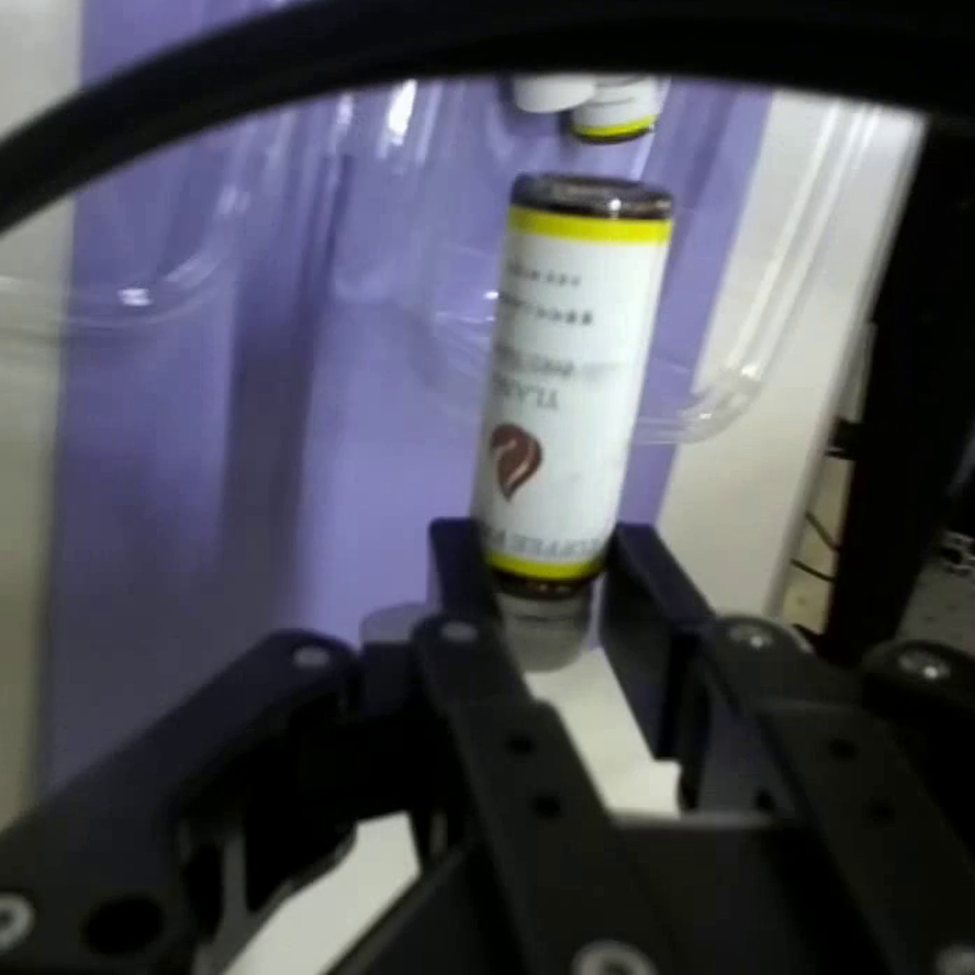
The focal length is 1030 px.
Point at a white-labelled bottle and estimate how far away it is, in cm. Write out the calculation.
Location: (572, 375)
Endpoints: (533, 671), (595, 177)
Span in pixels = sqrt((595 - 533)^2 + (671 - 177)^2) = 498 px
Physical span: about 7.8 cm
Distance = focal length * physical span / span in pixels = 1030 * 7.8 / 498 = 16.1 cm
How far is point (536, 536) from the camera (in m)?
0.160
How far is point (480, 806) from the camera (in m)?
0.089
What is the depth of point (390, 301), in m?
0.288
